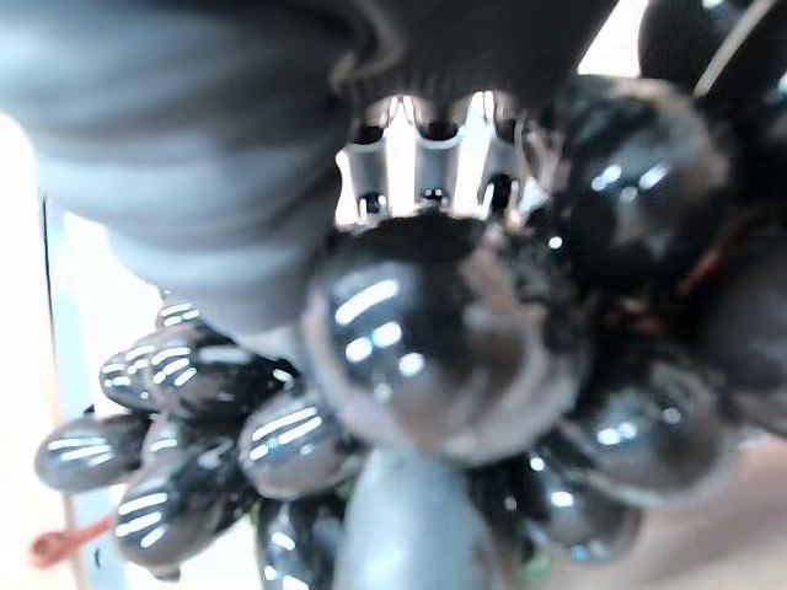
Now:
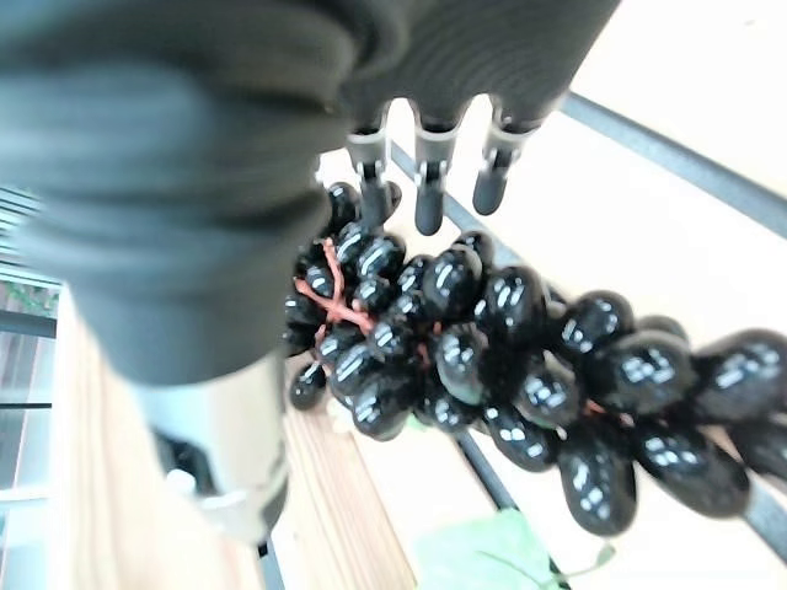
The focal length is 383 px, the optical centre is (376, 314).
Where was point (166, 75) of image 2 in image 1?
moved
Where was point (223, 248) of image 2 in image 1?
moved
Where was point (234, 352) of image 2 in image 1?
moved
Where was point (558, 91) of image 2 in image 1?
moved
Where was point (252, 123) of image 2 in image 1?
on the gripper
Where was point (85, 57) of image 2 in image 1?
moved
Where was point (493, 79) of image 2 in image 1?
on the gripper
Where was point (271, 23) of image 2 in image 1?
on the gripper
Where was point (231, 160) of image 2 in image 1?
on the gripper
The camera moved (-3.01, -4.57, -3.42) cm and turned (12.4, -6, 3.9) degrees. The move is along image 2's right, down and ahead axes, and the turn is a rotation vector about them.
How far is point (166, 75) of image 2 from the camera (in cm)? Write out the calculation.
Match in image 1: it moved, so can't triangulate
Estimated depth ≈ 3.9 cm
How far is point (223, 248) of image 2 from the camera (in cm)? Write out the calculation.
Match in image 1: it moved, so can't triangulate
Estimated depth ≈ 5.2 cm
